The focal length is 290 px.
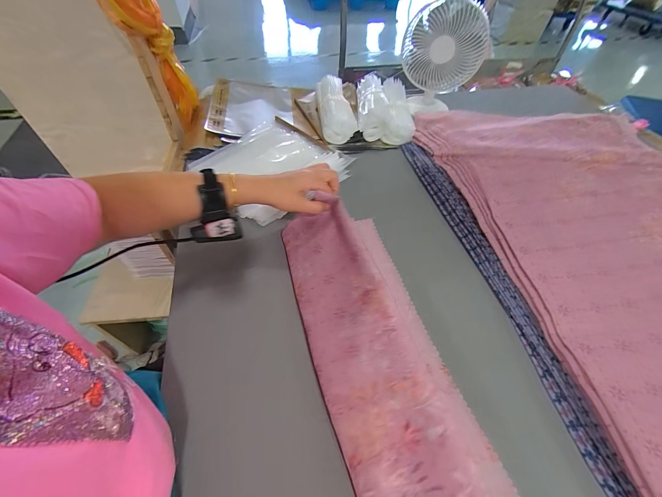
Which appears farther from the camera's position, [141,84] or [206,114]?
[206,114]

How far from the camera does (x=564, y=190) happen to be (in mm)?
583

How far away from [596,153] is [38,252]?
931 millimetres

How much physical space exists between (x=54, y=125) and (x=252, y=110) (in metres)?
0.435

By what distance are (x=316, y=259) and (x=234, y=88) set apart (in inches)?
23.82

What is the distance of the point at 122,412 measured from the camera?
0.769 ft

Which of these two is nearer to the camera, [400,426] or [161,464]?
[161,464]

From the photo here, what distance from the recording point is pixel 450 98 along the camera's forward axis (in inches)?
35.12

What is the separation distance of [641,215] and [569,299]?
0.287 m

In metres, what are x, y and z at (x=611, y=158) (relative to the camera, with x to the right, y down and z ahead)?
(0.595, -0.191, 0.616)

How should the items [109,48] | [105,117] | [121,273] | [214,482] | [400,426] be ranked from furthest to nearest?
[121,273]
[105,117]
[109,48]
[214,482]
[400,426]

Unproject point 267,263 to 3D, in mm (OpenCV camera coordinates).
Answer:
(-110, 26, 505)

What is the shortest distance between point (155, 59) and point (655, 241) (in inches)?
38.46

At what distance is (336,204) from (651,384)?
46.6cm

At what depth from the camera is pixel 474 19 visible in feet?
1.918

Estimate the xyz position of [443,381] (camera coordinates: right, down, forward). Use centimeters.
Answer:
(15.3, 18.2, 39.5)

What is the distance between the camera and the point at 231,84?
0.774 m

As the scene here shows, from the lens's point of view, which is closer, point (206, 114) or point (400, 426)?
point (400, 426)

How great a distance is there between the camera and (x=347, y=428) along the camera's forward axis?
1.086 ft

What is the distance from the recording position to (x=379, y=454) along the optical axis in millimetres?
307

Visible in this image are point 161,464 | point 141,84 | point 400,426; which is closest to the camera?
point 161,464

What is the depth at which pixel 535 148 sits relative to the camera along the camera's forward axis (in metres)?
0.648

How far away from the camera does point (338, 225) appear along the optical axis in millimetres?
451
